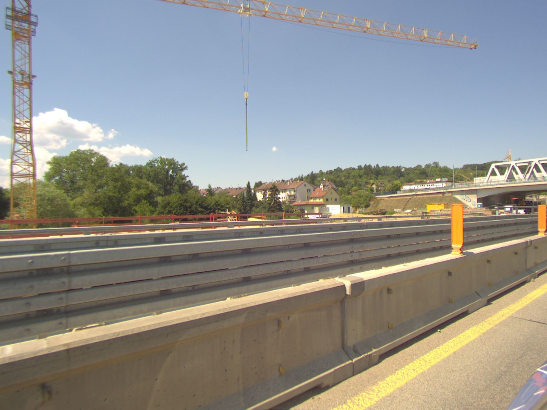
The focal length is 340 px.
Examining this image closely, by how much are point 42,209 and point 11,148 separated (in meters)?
21.5

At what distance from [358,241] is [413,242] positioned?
161 centimetres

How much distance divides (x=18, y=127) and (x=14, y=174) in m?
4.59

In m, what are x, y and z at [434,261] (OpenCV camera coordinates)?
(3.95, 1.33, 8.27)

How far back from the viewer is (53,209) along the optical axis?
57430mm

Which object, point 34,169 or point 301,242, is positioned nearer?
point 301,242

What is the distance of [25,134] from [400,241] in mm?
40512

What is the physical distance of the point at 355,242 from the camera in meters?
5.23

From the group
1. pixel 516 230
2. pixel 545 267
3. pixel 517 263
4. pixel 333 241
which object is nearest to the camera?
pixel 333 241

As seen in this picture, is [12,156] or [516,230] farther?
[12,156]

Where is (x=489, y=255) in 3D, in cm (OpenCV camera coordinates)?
(347, 78, 542)

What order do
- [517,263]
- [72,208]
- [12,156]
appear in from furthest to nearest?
[72,208] > [12,156] > [517,263]

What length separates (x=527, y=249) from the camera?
6846 mm

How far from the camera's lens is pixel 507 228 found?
9388mm

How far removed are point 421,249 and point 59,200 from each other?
208ft

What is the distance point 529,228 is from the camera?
421 inches

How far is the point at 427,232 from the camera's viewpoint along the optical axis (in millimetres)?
6715

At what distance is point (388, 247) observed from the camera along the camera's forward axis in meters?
5.76

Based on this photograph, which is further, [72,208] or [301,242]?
[72,208]

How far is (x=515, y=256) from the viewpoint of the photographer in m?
6.36

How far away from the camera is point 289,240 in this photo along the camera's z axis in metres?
4.34

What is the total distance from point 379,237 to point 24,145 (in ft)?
134

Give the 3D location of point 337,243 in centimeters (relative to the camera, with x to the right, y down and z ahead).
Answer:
(95, 55, 498)
